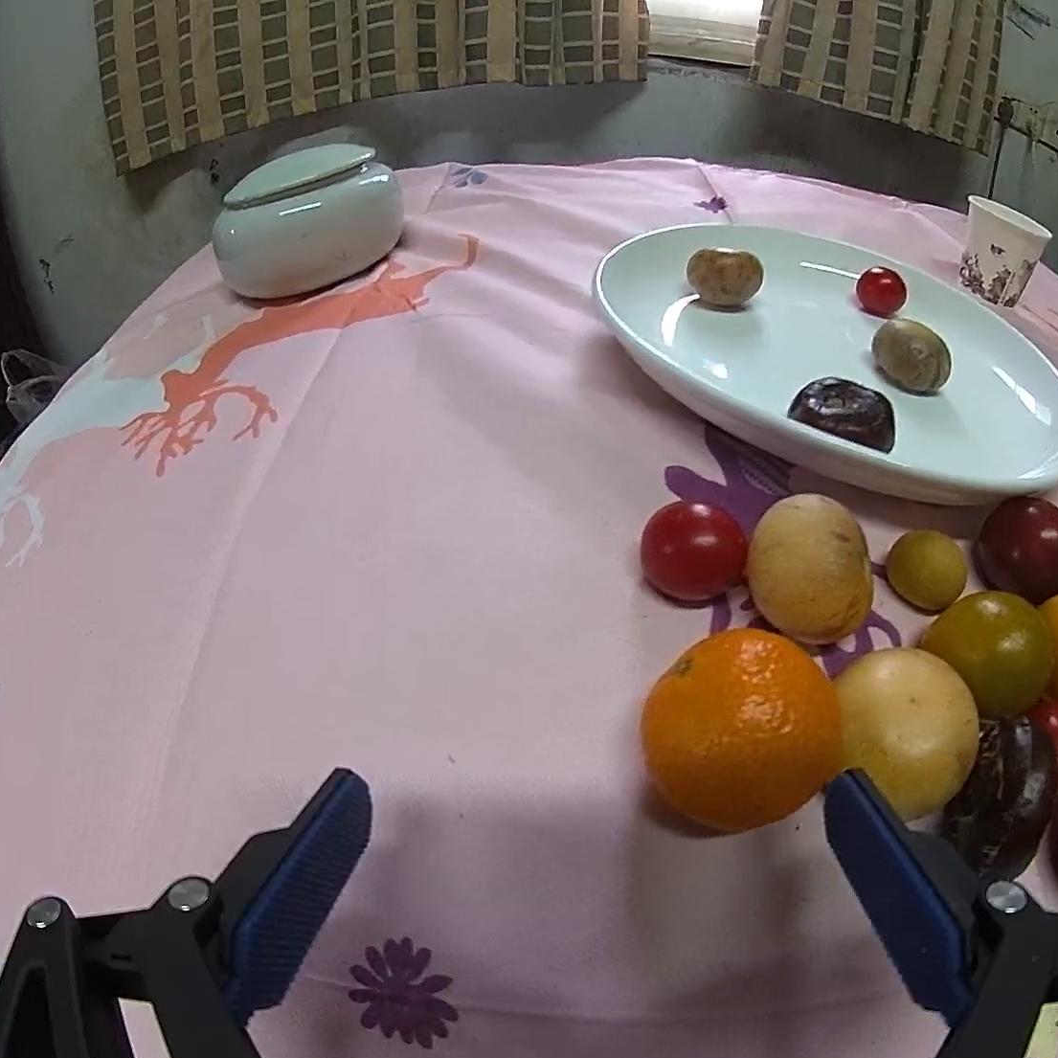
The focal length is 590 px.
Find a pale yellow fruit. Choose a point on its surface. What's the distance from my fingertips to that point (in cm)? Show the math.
Where the fingertips would meet: at (593, 760), depth ≈ 13.1 cm
Pale yellow fruit: at (805, 568), depth ≈ 14.5 cm
Forward = object depth - fingertip depth = 14.5 - 13.1 = 1.4 cm
Right of the fingertips ≈ 5.5 cm
Down from the fingertips ≈ -4.5 cm
Straight-line distance = sqrt(forward^2 + right^2 + down^2) = sqrt(1.4^2 + 5.5^2 + (-4.5)^2) = 7.2 cm
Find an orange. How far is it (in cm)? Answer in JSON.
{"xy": [741, 724], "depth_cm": 11.4}
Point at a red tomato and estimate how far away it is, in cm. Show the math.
Position in the image: (693, 547)
Opposite edges: (689, 602), (697, 503)
Apparent size = sqrt((697 - 689)^2 + (602 - 503)^2) = 99 px
Actual size ≈ 2.8 cm
Depth = focal length * actual size / apparent size = 590 * 2.8 / 99 = 16.7 cm
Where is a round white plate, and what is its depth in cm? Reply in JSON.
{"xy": [1002, 430], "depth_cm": 23.3}
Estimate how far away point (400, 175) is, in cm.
44.3
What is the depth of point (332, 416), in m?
0.224
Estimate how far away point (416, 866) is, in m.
0.127
